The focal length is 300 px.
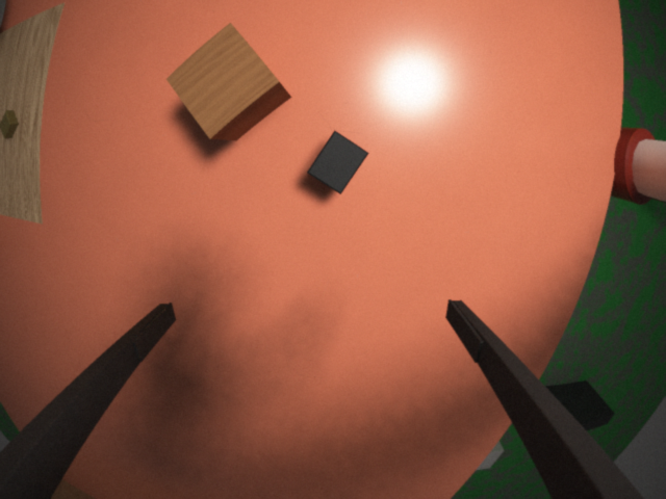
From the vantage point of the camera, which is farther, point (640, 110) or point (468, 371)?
point (640, 110)

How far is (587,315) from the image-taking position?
1.201m

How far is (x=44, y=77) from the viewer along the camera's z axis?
0.192 meters

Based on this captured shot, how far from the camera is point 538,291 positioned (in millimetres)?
272

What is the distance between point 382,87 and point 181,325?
0.295 metres

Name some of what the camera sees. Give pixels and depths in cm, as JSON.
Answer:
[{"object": "block", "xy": [337, 162], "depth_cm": 19.9}, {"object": "cube", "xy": [227, 86], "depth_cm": 16.4}]

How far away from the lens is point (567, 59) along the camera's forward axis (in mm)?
194

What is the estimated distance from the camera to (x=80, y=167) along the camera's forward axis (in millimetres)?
230

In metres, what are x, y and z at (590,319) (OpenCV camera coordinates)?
(1.411, 0.385, 1.211)

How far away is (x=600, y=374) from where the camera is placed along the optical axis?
136.6 cm

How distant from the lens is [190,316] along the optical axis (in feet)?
0.920

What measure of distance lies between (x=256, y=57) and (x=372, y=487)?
567 mm

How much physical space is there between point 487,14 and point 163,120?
11.91 inches

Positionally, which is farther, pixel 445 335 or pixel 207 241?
pixel 445 335

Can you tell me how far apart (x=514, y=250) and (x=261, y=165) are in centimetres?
24.4

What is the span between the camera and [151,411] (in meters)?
0.335

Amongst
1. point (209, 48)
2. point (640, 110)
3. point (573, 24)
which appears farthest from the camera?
point (640, 110)

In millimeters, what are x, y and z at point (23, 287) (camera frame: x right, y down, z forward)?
(-455, 56, 277)
